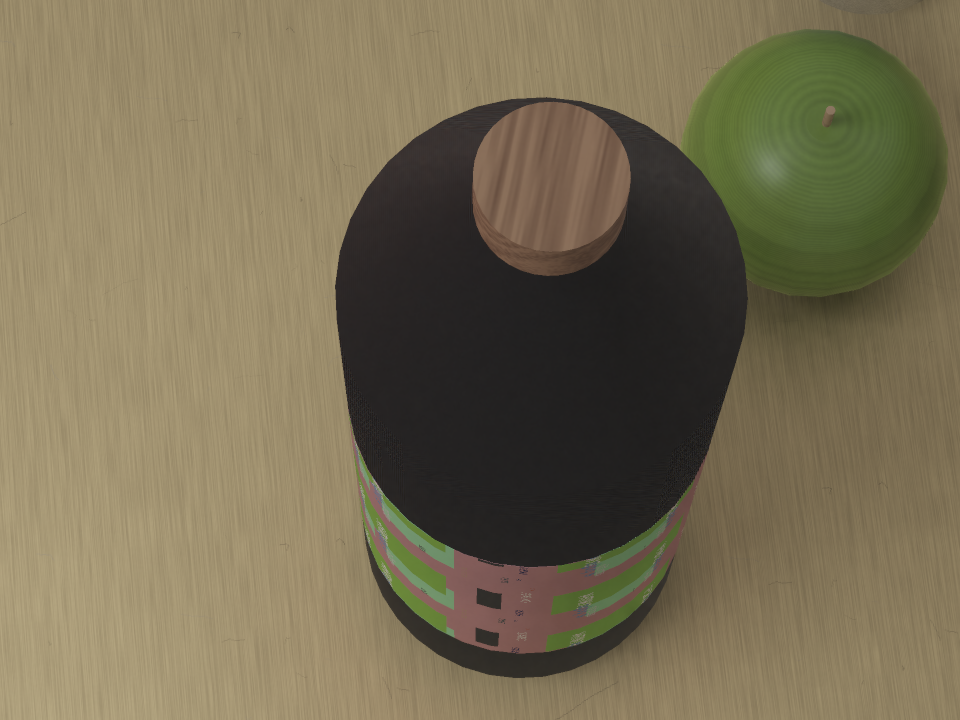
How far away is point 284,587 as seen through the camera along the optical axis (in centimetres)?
91.7

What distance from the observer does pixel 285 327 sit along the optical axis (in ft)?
3.072

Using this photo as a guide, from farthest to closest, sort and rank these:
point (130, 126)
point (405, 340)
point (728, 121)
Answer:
1. point (130, 126)
2. point (728, 121)
3. point (405, 340)

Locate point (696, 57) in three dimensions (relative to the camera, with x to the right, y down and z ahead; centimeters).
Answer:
(6.3, -8.9, 95.9)

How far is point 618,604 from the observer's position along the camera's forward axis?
84.2cm

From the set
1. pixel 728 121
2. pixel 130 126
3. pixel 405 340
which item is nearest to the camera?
pixel 405 340

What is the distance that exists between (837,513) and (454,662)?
116 millimetres

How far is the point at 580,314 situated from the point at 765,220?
24.6 centimetres

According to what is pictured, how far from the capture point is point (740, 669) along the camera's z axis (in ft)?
2.991

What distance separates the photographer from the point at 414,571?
2.685 ft

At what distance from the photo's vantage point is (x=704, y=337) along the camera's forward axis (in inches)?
26.77

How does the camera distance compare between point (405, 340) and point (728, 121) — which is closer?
point (405, 340)

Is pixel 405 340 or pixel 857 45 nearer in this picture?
pixel 405 340

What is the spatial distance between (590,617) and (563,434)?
0.174 metres

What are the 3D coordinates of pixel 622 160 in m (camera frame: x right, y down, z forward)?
(0.027, -0.038, 0.622)

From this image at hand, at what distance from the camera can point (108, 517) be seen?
922mm

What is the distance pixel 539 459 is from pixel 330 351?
26.3cm

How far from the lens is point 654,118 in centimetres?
95.4

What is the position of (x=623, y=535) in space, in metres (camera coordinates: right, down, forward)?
(0.033, 0.040, 0.750)

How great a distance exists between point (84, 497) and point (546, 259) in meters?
0.330

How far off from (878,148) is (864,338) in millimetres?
75

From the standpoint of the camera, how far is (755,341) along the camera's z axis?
936 mm
